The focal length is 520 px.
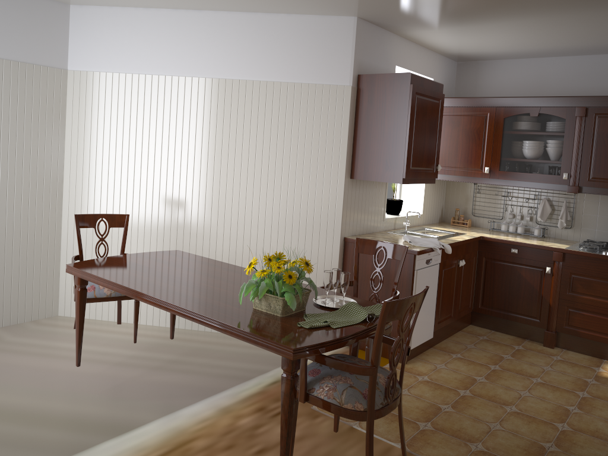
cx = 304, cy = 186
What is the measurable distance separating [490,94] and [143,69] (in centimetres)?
323

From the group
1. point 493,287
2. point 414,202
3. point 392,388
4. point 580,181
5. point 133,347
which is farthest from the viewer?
point 414,202

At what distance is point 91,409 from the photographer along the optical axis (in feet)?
9.15

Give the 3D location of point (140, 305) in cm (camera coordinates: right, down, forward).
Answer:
(-129, 94, 413)

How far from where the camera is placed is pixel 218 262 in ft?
10.1

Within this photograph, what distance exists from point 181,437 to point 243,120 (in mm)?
2216

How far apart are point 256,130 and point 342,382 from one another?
234 cm

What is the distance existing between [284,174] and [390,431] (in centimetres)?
192

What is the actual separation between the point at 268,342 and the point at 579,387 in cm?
265

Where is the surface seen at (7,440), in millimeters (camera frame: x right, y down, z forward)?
(-1389, 1194, 2459)

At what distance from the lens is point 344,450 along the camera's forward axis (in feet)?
8.44

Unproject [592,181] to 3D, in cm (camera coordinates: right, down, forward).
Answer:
(229, -3, 415)

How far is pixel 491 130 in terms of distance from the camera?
4646 mm

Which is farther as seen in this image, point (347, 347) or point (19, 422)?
point (347, 347)

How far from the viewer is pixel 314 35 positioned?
3875 millimetres

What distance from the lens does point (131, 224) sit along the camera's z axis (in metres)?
4.10

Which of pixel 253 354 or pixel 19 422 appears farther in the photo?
pixel 253 354

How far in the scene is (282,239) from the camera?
3976 millimetres

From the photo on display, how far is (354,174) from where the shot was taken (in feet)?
12.9

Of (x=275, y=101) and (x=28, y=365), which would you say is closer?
(x=28, y=365)

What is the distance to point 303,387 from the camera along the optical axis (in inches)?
79.5

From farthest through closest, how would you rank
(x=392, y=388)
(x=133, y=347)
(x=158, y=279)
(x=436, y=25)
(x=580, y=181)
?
(x=580, y=181), (x=436, y=25), (x=133, y=347), (x=158, y=279), (x=392, y=388)

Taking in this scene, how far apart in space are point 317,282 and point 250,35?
1926 mm
